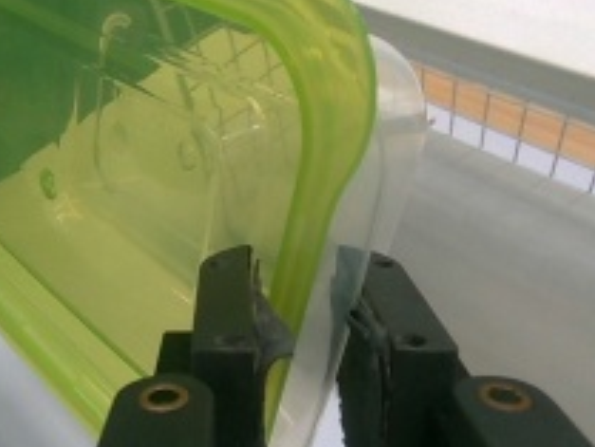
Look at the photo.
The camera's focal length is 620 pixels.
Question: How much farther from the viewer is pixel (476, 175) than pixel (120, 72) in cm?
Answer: approximately 27 centimetres

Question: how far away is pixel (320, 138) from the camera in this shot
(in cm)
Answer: approximately 8 centimetres

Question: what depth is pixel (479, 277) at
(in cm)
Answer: approximately 37 centimetres

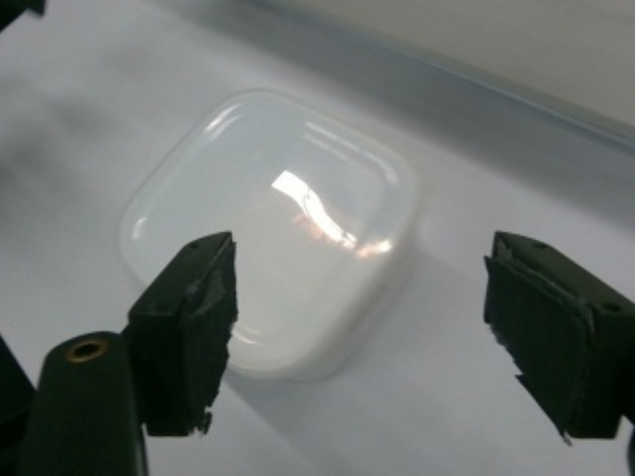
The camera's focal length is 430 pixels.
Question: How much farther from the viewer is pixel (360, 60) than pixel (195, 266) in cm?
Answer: approximately 22 centimetres

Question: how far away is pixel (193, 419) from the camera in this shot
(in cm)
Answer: approximately 7 centimetres

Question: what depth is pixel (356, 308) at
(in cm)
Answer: approximately 16 centimetres

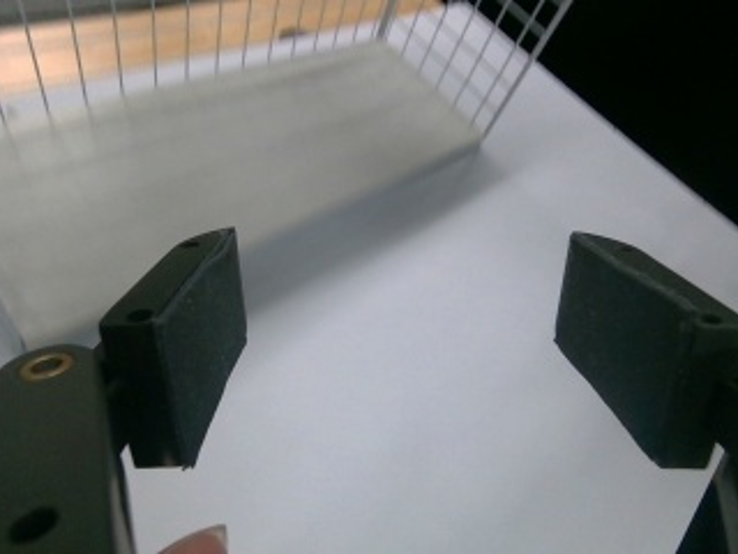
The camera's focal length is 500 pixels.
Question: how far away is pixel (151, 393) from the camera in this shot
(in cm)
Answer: approximately 8 centimetres

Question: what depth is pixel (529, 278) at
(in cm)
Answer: approximately 40 centimetres

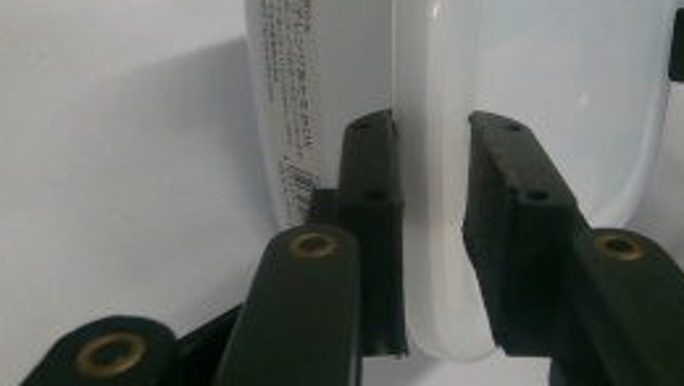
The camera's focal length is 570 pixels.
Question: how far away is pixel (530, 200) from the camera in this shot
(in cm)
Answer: approximately 8 centimetres

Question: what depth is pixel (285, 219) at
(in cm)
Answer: approximately 17 centimetres

